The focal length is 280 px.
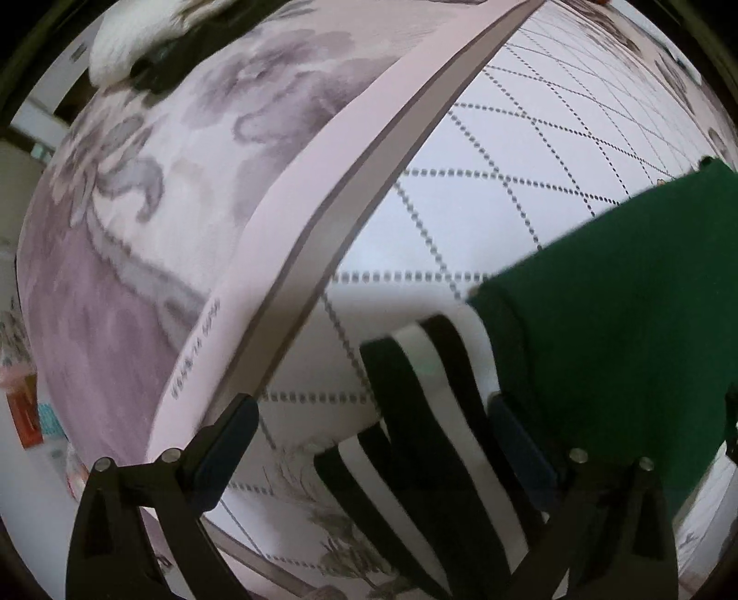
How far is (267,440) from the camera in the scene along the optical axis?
0.134m

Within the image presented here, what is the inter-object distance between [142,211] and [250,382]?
0.529ft

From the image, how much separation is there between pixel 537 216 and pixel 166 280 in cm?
22.7

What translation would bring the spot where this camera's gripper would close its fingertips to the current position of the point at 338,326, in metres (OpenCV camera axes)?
(-0.015, -0.028, 0.004)

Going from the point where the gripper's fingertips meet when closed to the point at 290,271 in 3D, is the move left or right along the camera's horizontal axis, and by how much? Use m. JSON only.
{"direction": "left", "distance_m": 0.040}

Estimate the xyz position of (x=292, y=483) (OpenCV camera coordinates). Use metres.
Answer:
(-0.043, 0.095, 0.131)

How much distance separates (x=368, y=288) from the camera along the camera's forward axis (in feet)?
0.441

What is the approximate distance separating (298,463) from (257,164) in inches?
7.05

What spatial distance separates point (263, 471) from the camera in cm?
13.3

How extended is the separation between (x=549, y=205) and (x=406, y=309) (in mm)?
105

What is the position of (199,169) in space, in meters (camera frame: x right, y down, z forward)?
(-0.120, -0.100, 0.154)

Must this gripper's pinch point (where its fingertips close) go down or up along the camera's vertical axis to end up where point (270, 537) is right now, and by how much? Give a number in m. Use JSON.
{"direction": "down", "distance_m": 0.104}

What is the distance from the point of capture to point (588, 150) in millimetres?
128

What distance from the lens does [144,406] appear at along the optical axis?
142 millimetres

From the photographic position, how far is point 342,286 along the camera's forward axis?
0.445ft

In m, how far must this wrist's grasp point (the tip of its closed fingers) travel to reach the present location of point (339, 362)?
0.018

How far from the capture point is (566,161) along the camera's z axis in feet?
0.428

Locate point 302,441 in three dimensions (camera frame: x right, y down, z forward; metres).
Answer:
(-0.035, 0.067, 0.133)

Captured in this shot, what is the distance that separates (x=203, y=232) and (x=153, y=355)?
88 millimetres

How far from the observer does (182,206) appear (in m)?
0.152

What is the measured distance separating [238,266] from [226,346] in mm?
45

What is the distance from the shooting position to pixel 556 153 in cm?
13.1
